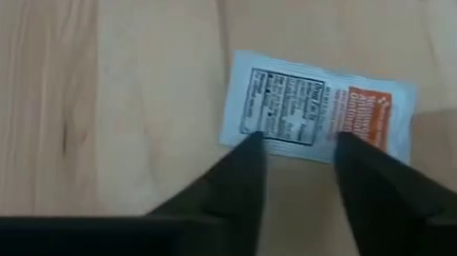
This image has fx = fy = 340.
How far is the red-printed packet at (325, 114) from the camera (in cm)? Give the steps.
Real span ≈ 5.6 cm
Endpoints: (226, 96), (408, 129)
Span in the image = √((408 - 226)² + (129 - 96)²) = 185 px
Distance from the camera = focal length × real span / span in the image = 340 × 5.6 / 185 = 10.3 cm
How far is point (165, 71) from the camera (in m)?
0.10
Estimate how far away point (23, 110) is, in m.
0.10
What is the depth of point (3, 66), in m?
0.10
